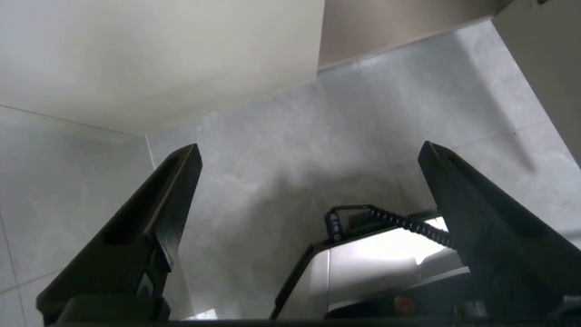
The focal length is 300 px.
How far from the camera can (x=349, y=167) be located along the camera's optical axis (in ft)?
2.37

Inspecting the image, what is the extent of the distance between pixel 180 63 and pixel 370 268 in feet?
1.36

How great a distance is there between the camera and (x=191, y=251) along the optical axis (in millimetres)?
723

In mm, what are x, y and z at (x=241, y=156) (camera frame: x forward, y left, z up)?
(726, 120, 28)

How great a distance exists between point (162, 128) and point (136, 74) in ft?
0.94

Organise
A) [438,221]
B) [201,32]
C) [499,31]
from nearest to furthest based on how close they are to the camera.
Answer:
[201,32] → [438,221] → [499,31]

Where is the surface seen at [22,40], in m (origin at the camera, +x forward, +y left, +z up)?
(0.246, 0.224, 0.107)

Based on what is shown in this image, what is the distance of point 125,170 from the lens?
607 millimetres

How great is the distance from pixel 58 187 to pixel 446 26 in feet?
2.52

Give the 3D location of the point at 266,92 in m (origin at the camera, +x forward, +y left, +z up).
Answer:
(0.608, 0.048, 0.155)

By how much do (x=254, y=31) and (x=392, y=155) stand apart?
1.602 ft

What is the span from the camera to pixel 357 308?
0.48m

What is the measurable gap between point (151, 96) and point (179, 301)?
0.47 m

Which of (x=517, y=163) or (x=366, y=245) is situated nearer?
(x=366, y=245)

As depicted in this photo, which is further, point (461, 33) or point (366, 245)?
point (461, 33)

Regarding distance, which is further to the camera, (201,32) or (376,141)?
(376,141)

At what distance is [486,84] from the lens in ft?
2.37

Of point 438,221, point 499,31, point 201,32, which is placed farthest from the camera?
point 499,31

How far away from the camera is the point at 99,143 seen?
1.790ft

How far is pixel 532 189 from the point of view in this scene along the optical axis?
2.285 ft

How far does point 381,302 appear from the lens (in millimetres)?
481

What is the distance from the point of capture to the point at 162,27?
0.29 meters

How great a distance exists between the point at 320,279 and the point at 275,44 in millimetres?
363
